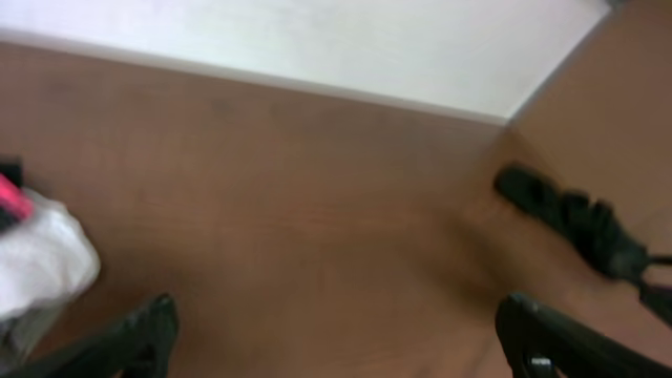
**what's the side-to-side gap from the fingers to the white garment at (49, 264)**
7.7 inches to the left

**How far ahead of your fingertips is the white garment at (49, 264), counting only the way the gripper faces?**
4.4 inches

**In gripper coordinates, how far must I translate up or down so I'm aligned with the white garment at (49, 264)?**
2.9 inches down

